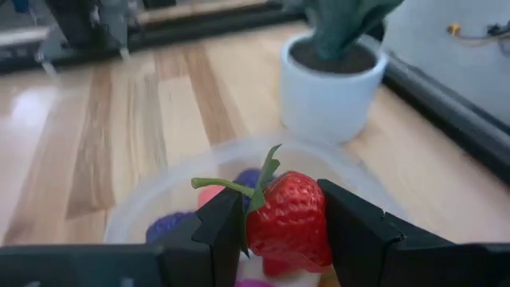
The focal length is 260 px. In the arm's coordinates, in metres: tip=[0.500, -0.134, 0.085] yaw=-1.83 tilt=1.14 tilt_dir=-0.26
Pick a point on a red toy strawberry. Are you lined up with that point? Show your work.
Red toy strawberry: pixel (288, 221)
Going straight down, the gripper lands at: (281, 189)
Offset right in the picture ≈ 0.001 m
Offset up in the picture ≈ -0.022 m
Picture right, in the arm's axes = (cos(yaw), sin(yaw)) = (cos(-1.83), sin(-1.83)) = (-0.256, -0.967)
Picture up, in the arm's axes = (-sin(yaw), cos(yaw)) = (0.967, -0.256)
Move = offset right · picture right + offset up · picture up = 0.001 · (-0.256, -0.967) + (-0.022) · (0.967, -0.256) = (-0.022, 0.005) m
Target = tip + move = (0.500, -0.134) + (-0.022, 0.005) = (0.478, -0.129) m
Length of the move = √((-0.022)² + 0.005²) = 0.023 m
Lined up (within 0.02 m)? 0.023 ≥ 0.02, so no
